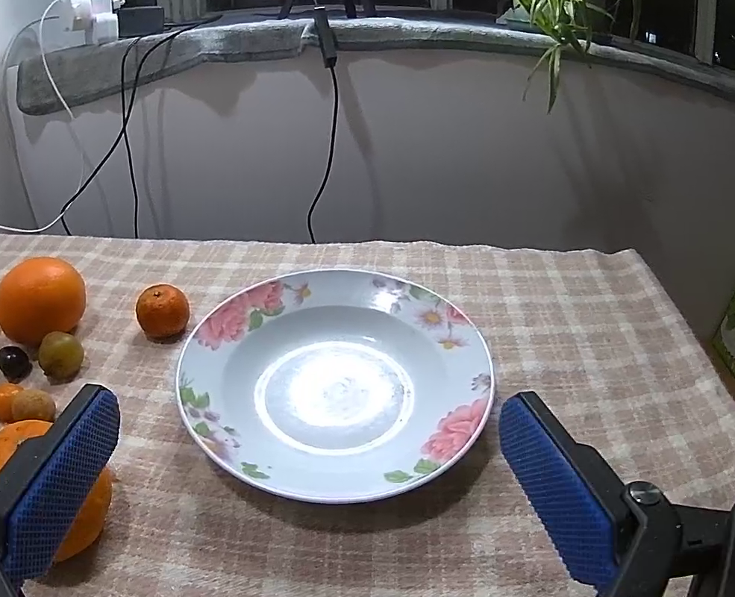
Question: Of the point at (36, 79) and the point at (307, 559), is the latter farther from the camera? (yes/no)
Answer: No

Question: How far does the point at (307, 559) sit from the point at (36, 79)? Roughly is fine. Reply in plain English.
Answer: Straight-line distance, the point at (36, 79) to the point at (307, 559): 63 centimetres.

Question: How far is the point at (524, 437) from the point at (284, 133)? Roughly is fine. Answer in a sentence.
Answer: The direct distance between the point at (524, 437) and the point at (284, 133) works out to 49 centimetres.

Question: Give me the depth of the point at (524, 437). Roughly is fine. Answer in a sentence.
Answer: The point at (524, 437) sits 10 centimetres from the camera.

Question: How far is the point at (443, 56) from the point at (36, 60)? Roughly is fine. Answer in a sentence.
Answer: The distance of the point at (443, 56) from the point at (36, 60) is about 53 centimetres.

Question: From the camera's point of view, is the point at (659, 275) or the point at (443, 56) farther away? Answer in a sentence.
Answer: Looking at the point at (443, 56) and the point at (659, 275), the one further back is the point at (659, 275).

Question: Is the gap between the camera and the point at (284, 133) smaller than 28 centimetres? (yes/no)
Answer: No

Question: Depth to the point at (36, 60), please. Roughly is fine. Answer in a sentence.
Answer: The point at (36, 60) is at a depth of 43 centimetres.

